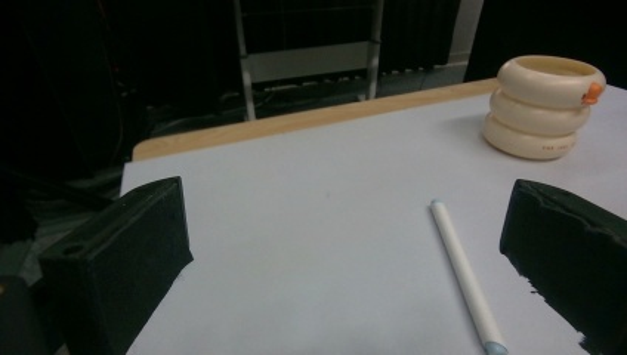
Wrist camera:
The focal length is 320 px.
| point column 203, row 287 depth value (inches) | 9.6 |
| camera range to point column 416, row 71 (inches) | 99.9 |
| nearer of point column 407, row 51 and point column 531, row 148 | point column 531, row 148 |
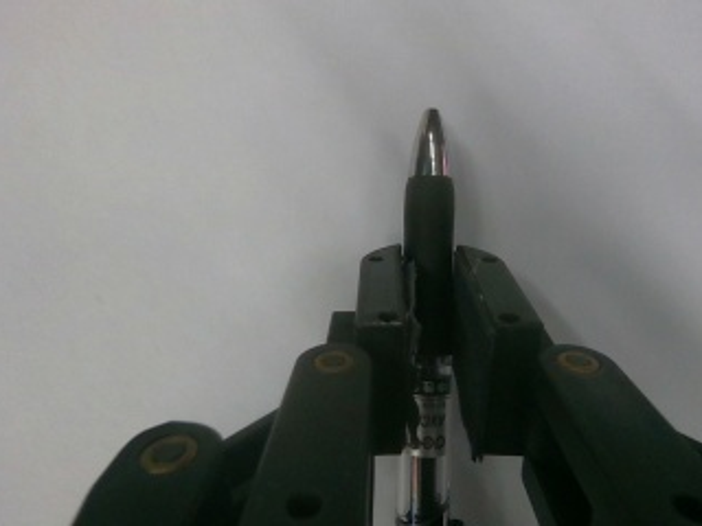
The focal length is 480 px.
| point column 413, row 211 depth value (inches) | 3.7 |
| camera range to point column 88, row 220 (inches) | 4.9 |
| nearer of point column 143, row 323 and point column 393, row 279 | point column 393, row 279 |
